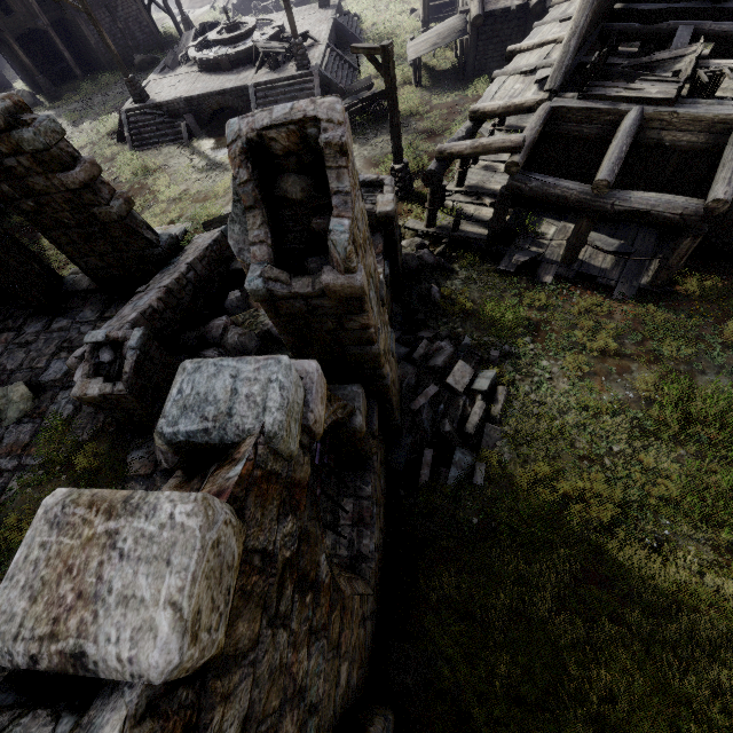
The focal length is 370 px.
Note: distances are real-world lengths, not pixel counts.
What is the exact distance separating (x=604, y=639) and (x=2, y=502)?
1178 centimetres

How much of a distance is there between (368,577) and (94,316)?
11285 millimetres

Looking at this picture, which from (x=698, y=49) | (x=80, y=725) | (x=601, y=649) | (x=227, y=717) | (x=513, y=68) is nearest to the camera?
(x=80, y=725)

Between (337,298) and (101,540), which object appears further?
(337,298)

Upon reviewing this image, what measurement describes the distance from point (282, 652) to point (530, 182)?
11.1 m

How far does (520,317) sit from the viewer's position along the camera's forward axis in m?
9.89

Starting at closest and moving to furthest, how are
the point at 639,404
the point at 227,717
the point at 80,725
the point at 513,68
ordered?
1. the point at 80,725
2. the point at 227,717
3. the point at 639,404
4. the point at 513,68

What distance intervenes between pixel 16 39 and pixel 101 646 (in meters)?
47.8

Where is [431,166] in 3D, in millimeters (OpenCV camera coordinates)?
(1921, -5935, 10883)

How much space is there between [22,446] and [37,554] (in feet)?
34.0

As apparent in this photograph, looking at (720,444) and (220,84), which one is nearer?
(720,444)

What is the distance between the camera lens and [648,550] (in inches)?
245

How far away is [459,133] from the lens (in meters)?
11.7

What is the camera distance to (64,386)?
9859 mm

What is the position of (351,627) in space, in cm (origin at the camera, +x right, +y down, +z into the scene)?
(-17, 284, 400)

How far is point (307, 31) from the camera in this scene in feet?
70.4

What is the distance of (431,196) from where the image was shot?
468 inches

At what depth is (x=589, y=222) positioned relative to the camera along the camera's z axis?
380 inches

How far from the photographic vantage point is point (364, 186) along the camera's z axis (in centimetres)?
924

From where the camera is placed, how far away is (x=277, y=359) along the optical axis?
2545mm

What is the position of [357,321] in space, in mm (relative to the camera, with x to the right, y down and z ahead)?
(-108, -567, 4594)

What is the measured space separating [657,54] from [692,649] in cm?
1391
